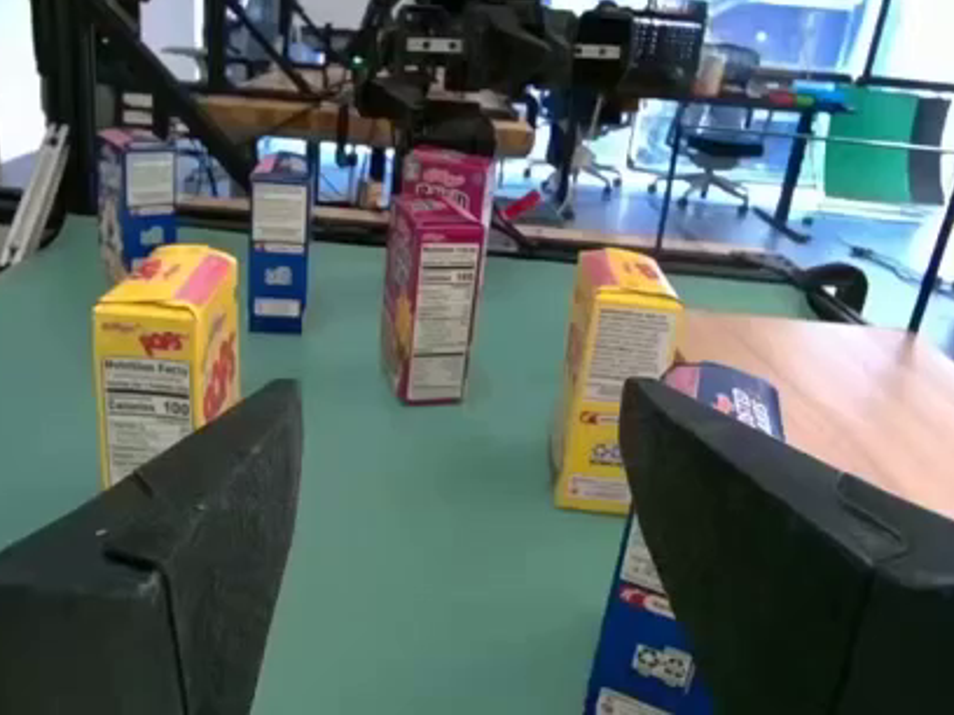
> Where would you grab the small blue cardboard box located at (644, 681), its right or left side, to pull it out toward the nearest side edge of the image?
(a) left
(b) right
b
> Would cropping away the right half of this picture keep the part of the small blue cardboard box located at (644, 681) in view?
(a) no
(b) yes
a
